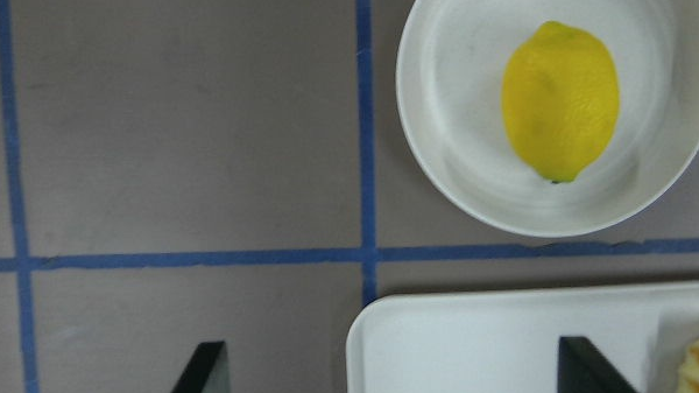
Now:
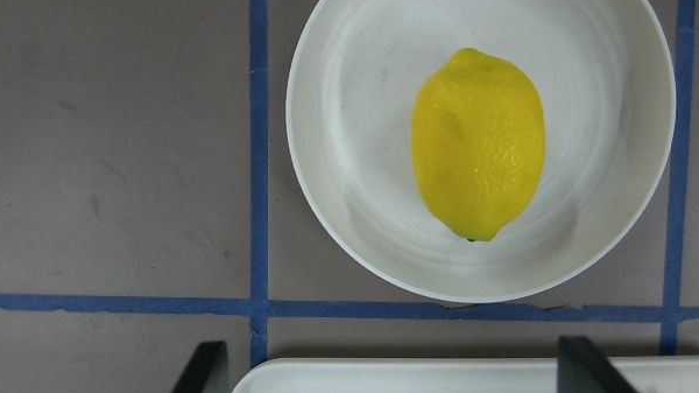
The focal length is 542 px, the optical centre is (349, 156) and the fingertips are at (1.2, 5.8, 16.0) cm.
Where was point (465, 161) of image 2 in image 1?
[557, 111]
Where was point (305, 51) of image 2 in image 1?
[412, 31]
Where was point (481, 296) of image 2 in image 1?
[562, 231]
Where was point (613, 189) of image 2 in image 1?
[669, 136]
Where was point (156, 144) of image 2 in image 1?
[279, 118]
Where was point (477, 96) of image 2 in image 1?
[565, 58]
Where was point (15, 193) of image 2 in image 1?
[161, 166]
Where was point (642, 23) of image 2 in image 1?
out of view
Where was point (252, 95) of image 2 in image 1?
[359, 72]
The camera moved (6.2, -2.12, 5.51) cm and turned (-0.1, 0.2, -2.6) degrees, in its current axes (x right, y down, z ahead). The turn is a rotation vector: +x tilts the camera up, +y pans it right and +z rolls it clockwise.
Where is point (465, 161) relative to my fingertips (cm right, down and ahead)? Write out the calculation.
Same point in image 1: (557, 111)
Lens distortion: small
With the camera's turn undone = (557, 111) rotated by (0.1, -0.2, 2.6) degrees = (557, 120)
Disparity in x = 557 - 465 = 92 px
Pixels from centre = 557 - 349 = 208 px
Depth = (focal length · move right - pixels from centre · move ahead) / disparity = (542 · 6.2 - 208 · 5.51) / 92 = (3360.4 - 1146.08) / 92 = 2214.32 / 92 = 24.1 cm
Right of the camera = (x - centre x) · depth / focal length = (465 - 349) · 24.1 / 542 = 5.2 cm
Down from the camera = (y - centre y) · depth / focal length = (161 - 156) · 24.1 / 542 = 0.2 cm
From the fingertips = (right, down, depth) - fingertips = (5.2, 0.2, 24.1) - (1.2, 5.8, 16.0) = (4.0, -5.6, 8.1) cm
Would closing now pinch that exact spot? no
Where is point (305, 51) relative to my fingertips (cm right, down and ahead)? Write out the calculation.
Same point in image 1: (412, 31)
Lens distortion: small
With the camera's turn undone = (412, 31) rotated by (0.1, -0.2, 2.6) degrees = (416, 33)
Disparity in x = 416 - 305 = 111 px
Pixels from centre = 416 - 349 = 67 px
Depth = (focal length · move right - pixels from centre · move ahead) / disparity = (542 · 6.2 - 67 · 5.51) / 111 = (3360.4 - 369.17) / 111 = 2991.23 / 111 = 26.9 cm
Right of the camera = (x - centre x) · depth / focal length = (305 - 349) · 26.9 / 542 = -2.2 cm
Down from the camera = (y - centre y) · depth / focal length = (51 - 156) · 26.9 / 542 = -5.2 cm
From the fingertips = (right, down, depth) - fingertips = (-2.2, -5.2, 26.9) - (1.2, 5.8, 16.0) = (-3.4, -11.0, 10.9) cm
Would closing now pinch that exact spot? no
